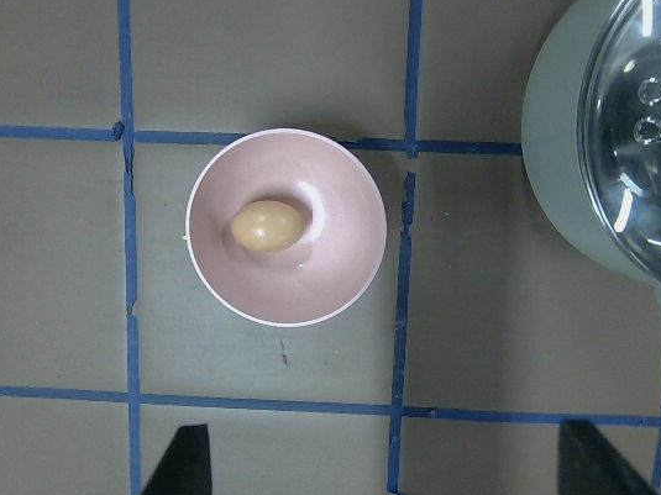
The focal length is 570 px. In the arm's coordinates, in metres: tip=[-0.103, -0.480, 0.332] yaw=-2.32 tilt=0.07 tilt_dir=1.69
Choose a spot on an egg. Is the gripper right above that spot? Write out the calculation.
Egg: pixel (267, 225)
Spot straight below the gripper: (367, 252)
Gap right in the image ~ -0.079 m
Gap up in the image ~ 0.018 m
Image right, in the arm's axes = (cos(yaw), sin(yaw)) = (cos(-2.32), sin(-2.32)) = (-0.681, -0.732)
Image up, in the arm's axes = (-sin(yaw), cos(yaw)) = (0.732, -0.681)
Move = gap right * image right + gap up * image up = -0.079 * (-0.681, -0.732) + 0.018 * (0.732, -0.681) = (0.067, 0.046) m
Target = tip + move = (-0.103, -0.480) + (0.067, 0.046) = (-0.036, -0.434) m
Distance to move = sqrt(0.067**2 + 0.046**2) = 0.081 m
Lined up (within 0.02 m)? 0.081 >= 0.02, so no
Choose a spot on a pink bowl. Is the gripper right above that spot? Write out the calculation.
Pink bowl: pixel (300, 285)
Spot straight below the gripper: (367, 252)
Gap right in the image ~ -0.055 m
Gap up in the image ~ -0.035 m
Image right, in the arm's axes = (cos(yaw), sin(yaw)) = (cos(-2.32), sin(-2.32)) = (-0.681, -0.732)
Image up, in the arm's axes = (-sin(yaw), cos(yaw)) = (0.732, -0.681)
Move = gap right * image right + gap up * image up = -0.055 * (-0.681, -0.732) + (-0.035) * (0.732, -0.681) = (0.012, 0.064) m
Target = tip + move = (-0.103, -0.480) + (0.012, 0.064) = (-0.091, -0.416) m
Distance to move = sqrt(0.012**2 + 0.064**2) = 0.065 m
Lined up (within 0.02 m)? 0.065 >= 0.02, so no
